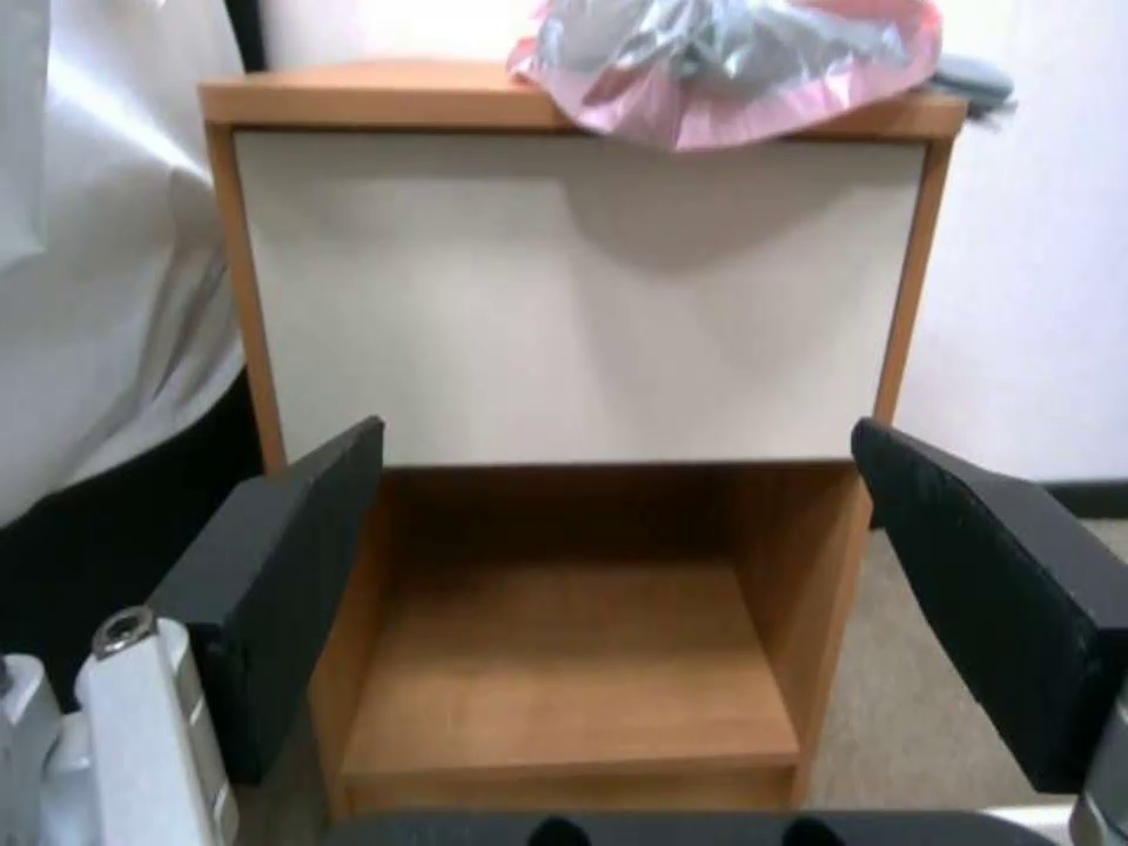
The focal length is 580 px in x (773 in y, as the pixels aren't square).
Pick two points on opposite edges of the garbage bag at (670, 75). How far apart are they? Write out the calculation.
Real span ~ 19.7 cm
Edges: (521, 75), (933, 75)
Span in the image = 933 - 521 = 412 px
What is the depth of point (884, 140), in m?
0.29
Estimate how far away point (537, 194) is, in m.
0.29
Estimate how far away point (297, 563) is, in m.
0.09
